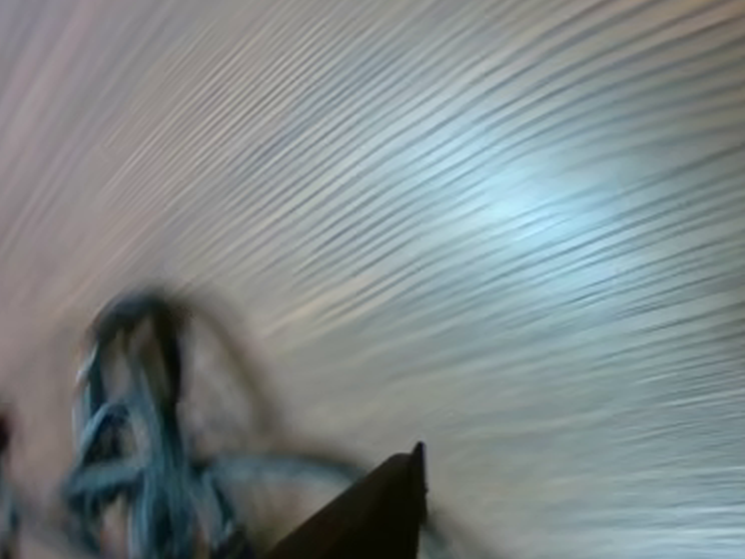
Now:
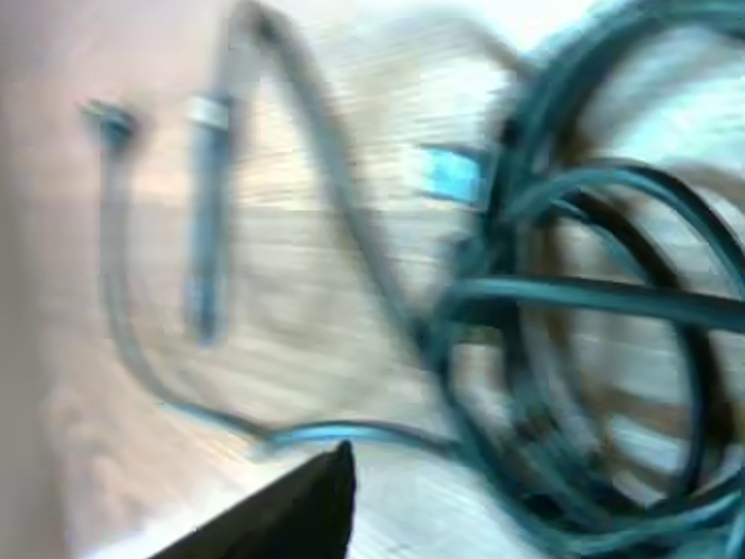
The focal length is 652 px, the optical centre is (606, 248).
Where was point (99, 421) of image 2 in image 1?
out of view
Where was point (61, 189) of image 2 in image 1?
out of view
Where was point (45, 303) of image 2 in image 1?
out of view
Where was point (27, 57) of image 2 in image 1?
out of view
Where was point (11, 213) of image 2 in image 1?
out of view
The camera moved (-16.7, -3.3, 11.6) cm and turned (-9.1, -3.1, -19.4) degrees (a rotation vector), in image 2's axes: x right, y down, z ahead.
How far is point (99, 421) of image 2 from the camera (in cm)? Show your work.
Same point in image 1: out of view, so can't triangulate
Estimated depth ≈ 52.1 cm
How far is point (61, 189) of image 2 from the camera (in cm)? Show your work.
Same point in image 1: out of view, so can't triangulate
Estimated depth ≈ 48.9 cm
